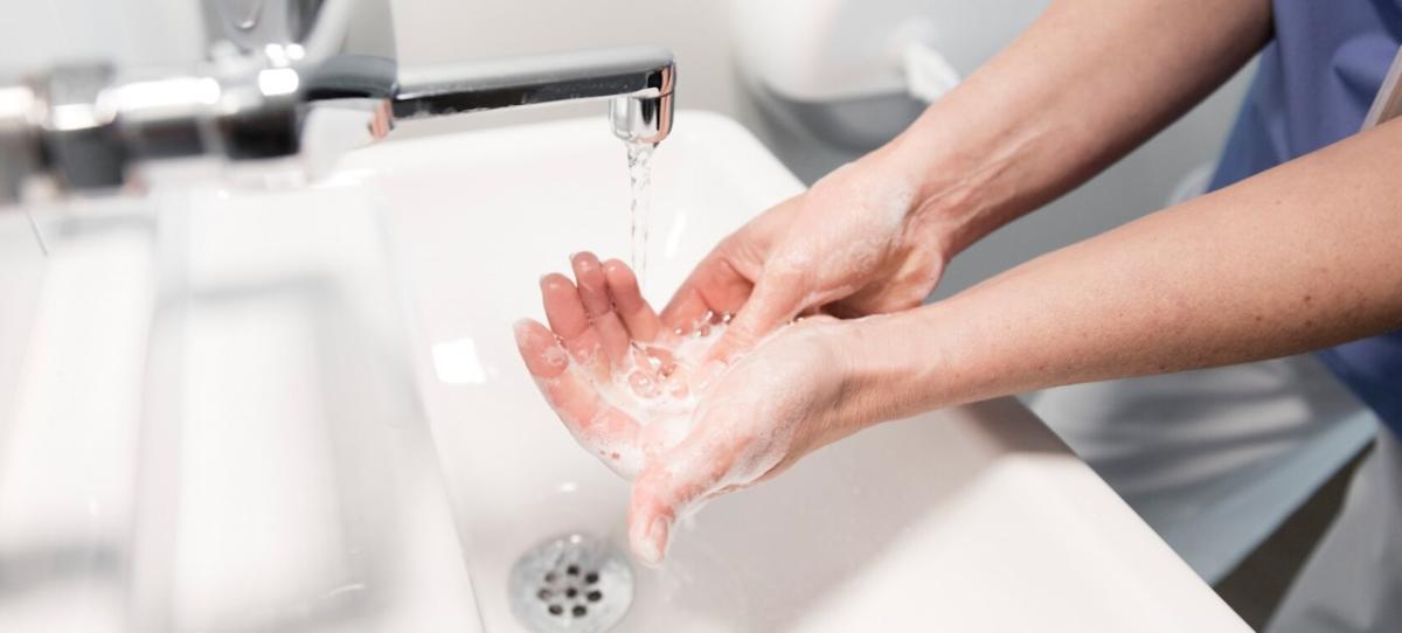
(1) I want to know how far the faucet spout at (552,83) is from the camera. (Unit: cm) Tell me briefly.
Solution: The faucet spout at (552,83) lies at roughly 66 centimetres from the camera.
